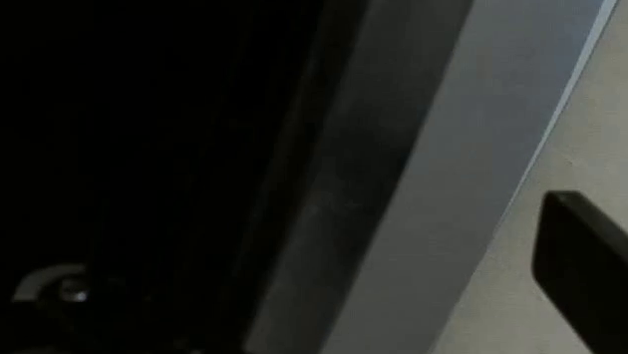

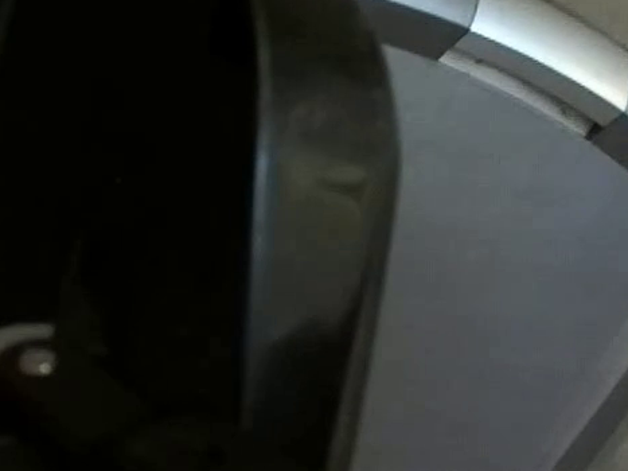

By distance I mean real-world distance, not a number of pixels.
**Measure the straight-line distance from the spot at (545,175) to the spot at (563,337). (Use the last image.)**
Close to 7 cm.

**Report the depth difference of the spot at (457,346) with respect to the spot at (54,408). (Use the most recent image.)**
Estimated 29 cm.

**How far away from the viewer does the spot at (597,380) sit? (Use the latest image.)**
Estimated at 42 cm.

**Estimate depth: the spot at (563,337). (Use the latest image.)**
It's roughly 40 cm from the lens.

